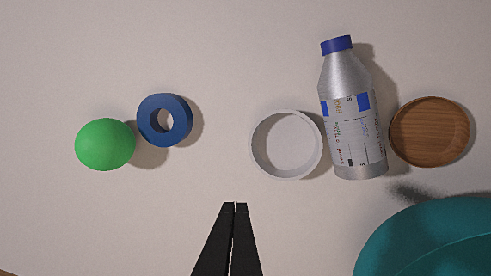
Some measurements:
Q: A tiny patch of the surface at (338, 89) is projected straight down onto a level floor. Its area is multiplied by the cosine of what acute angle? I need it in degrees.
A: 22°.
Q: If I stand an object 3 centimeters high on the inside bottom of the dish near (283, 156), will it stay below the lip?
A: No.
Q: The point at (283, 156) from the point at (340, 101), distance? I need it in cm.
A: 10 centimeters.
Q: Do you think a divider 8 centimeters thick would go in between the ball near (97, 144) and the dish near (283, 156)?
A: Yes.
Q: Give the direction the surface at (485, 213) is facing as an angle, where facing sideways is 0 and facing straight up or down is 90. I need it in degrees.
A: 4°.
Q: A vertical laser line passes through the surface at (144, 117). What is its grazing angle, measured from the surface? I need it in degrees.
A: 89°.
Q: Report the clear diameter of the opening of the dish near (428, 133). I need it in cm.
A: 7 centimeters.
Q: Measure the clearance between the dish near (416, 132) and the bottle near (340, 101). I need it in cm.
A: 1 centimeter.
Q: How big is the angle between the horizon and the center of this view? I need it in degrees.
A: 73°.
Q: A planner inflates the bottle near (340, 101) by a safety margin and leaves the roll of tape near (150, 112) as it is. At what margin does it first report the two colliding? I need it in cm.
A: 16 centimeters.
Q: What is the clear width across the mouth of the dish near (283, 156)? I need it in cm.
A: 8 centimeters.
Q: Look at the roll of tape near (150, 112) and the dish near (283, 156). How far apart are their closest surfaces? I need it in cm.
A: 8 centimeters.
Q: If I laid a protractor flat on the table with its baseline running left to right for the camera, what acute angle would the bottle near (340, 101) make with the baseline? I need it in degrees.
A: 76°.
